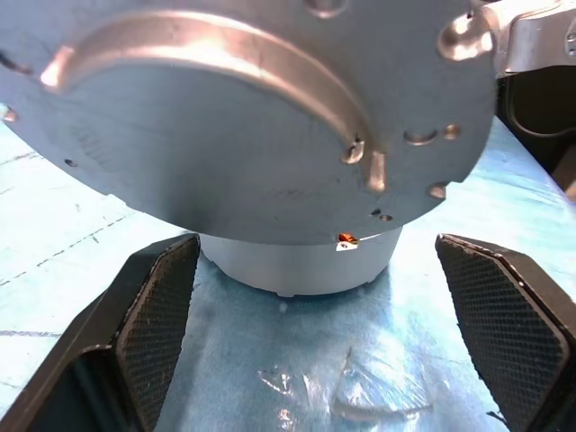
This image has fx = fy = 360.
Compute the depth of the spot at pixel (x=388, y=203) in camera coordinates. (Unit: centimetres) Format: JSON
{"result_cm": 7}
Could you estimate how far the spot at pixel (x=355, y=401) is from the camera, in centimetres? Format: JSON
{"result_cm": 10}
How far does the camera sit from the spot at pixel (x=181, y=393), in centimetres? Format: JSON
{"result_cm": 10}
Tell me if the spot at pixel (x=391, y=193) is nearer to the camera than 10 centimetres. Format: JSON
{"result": true}
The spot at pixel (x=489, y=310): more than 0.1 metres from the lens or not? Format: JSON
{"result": false}
